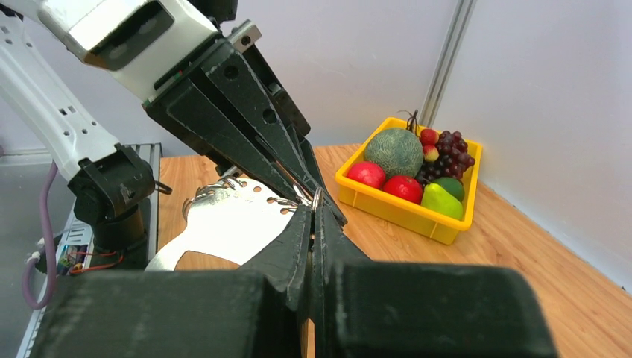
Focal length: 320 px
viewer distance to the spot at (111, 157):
15.5 in.
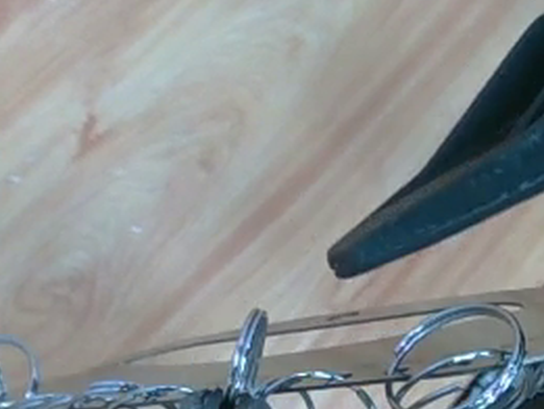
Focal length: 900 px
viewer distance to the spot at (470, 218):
6.1 in.
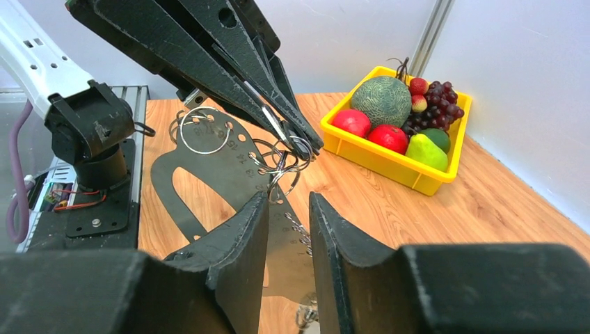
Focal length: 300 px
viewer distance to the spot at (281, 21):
26.3 in.
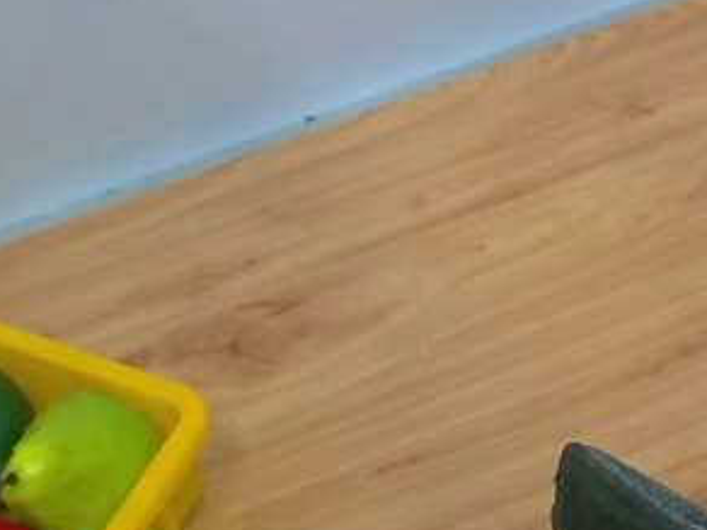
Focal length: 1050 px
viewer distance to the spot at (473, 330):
21.5 in.
